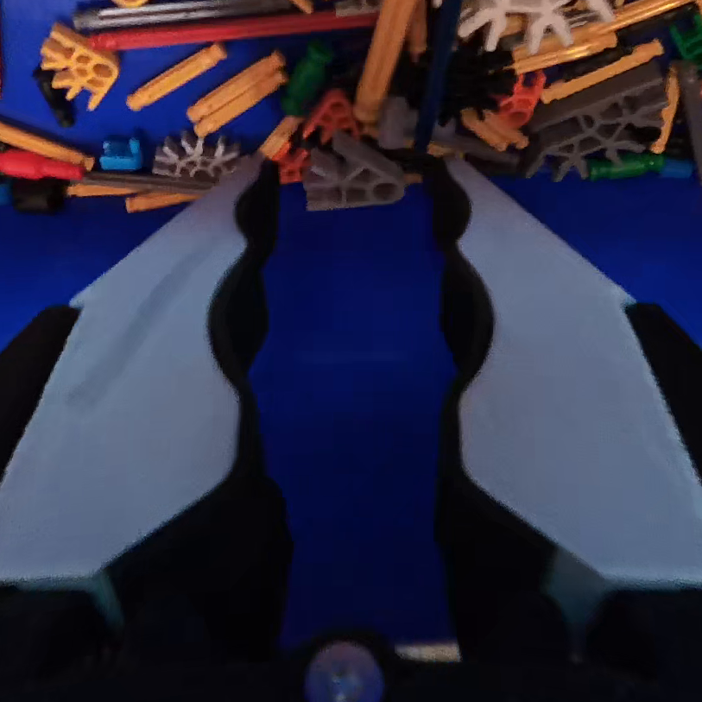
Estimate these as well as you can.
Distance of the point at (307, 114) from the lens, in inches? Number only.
5.6
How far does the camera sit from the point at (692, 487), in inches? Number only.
2.9
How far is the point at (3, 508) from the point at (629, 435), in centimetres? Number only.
6.5
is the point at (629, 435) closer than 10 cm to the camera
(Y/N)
Y
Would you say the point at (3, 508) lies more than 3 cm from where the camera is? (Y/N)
Y
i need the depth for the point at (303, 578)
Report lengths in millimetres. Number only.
135
